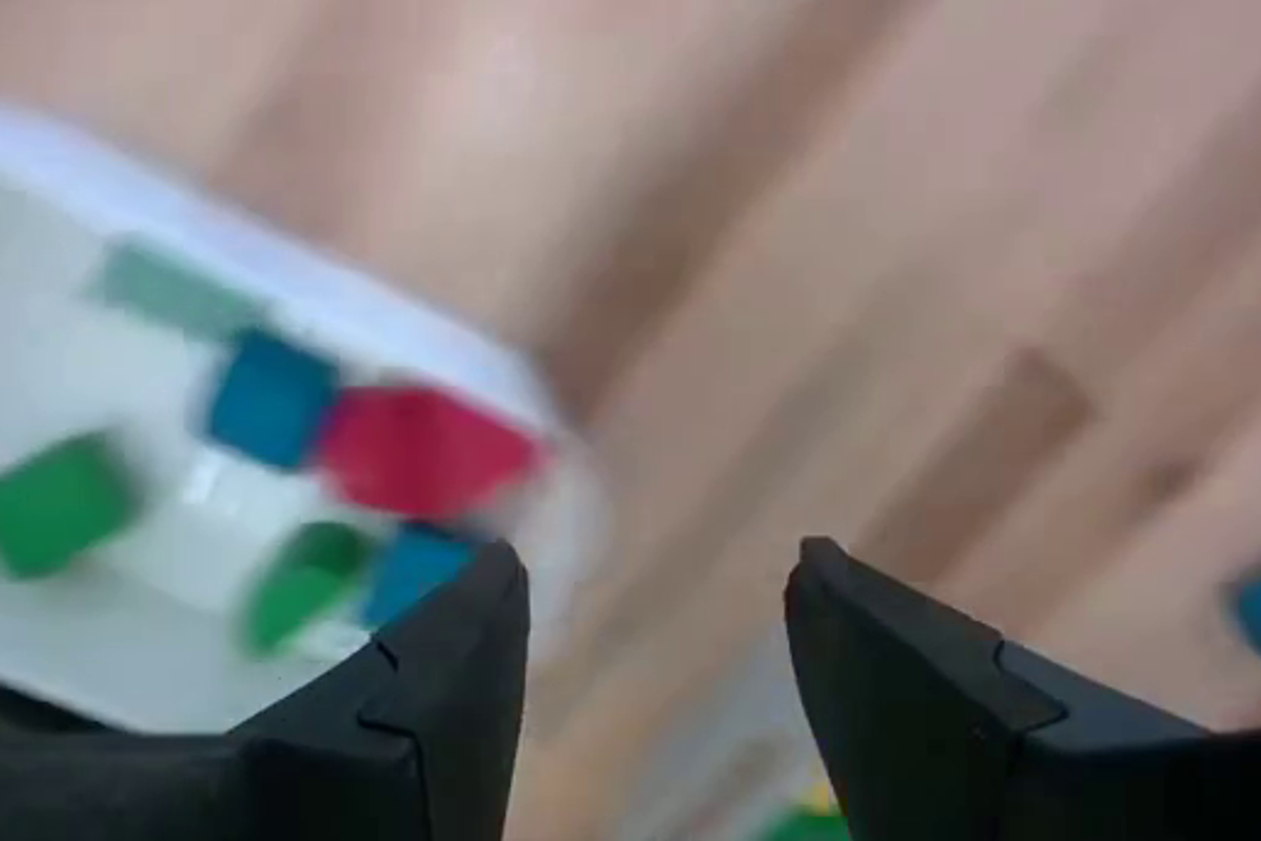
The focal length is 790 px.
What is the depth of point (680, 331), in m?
0.239
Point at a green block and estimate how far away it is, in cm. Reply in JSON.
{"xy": [50, 507], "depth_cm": 23.1}
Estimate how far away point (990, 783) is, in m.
0.060
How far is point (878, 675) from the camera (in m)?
0.078
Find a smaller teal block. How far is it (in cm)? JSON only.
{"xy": [423, 558], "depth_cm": 23.7}
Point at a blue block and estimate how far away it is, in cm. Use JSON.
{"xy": [272, 399], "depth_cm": 22.1}
